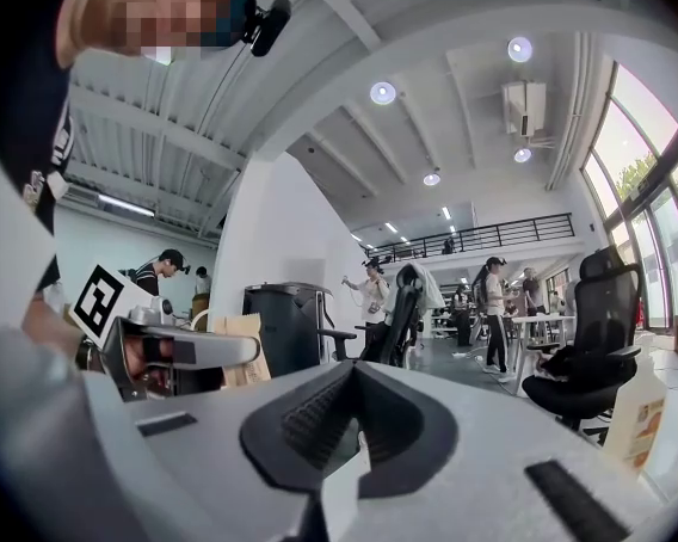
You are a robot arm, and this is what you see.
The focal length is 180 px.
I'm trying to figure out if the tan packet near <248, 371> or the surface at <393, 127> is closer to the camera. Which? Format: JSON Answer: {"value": "tan packet near <248, 371>"}
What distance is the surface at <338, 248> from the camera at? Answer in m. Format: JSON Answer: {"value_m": 2.58}
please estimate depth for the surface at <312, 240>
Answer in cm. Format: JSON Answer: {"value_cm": 315}
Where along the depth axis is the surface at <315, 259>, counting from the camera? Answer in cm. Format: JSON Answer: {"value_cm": 313}
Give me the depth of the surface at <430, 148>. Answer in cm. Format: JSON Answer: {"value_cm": 442}
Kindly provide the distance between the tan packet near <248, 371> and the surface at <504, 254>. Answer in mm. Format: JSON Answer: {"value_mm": 5724}
